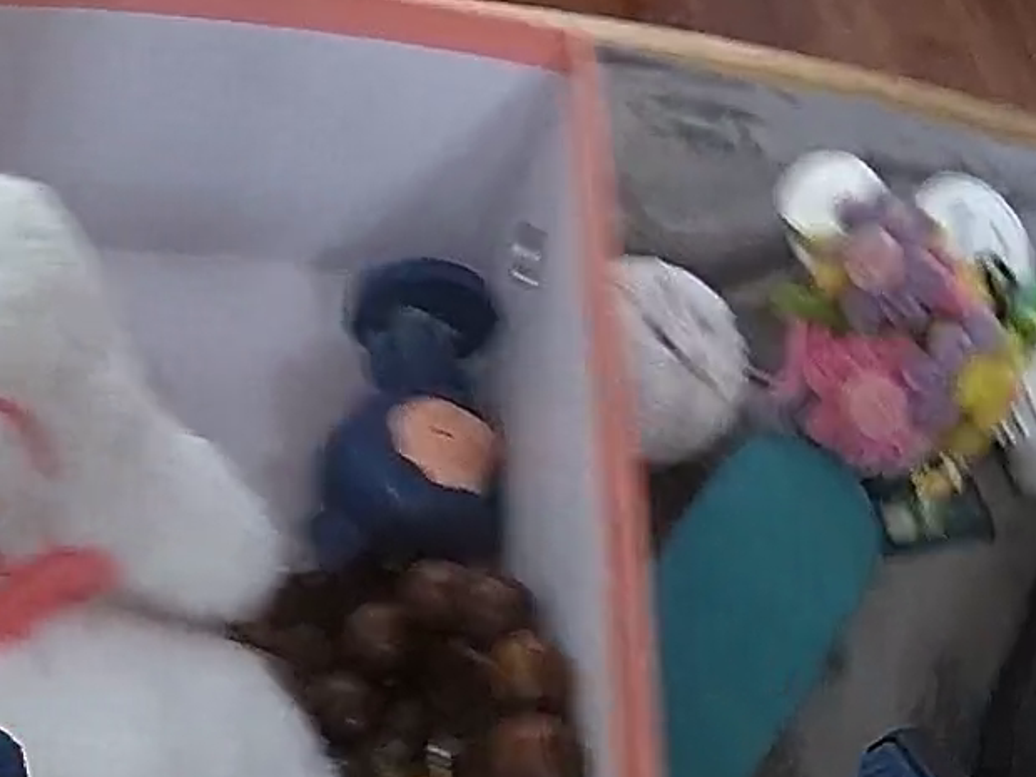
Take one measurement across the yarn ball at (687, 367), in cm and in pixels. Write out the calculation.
True size ≈ 6.5 cm
Opposite edges: (673, 264), (701, 458)
Apparent size = √((701 − 673)² + (458 − 264)²) = 196 px
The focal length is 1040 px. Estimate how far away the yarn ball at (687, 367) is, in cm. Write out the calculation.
Distance from the camera = focal length × true size / apparent size = 1040 × 6.5 / 196 = 34.5 cm
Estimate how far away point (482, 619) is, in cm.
24.9
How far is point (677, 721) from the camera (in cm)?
27.8
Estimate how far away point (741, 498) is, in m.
0.319
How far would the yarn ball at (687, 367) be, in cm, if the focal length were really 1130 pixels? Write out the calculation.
Distance from the camera = focal length × true size / apparent size = 1130 × 6.5 / 196 = 37.5 cm
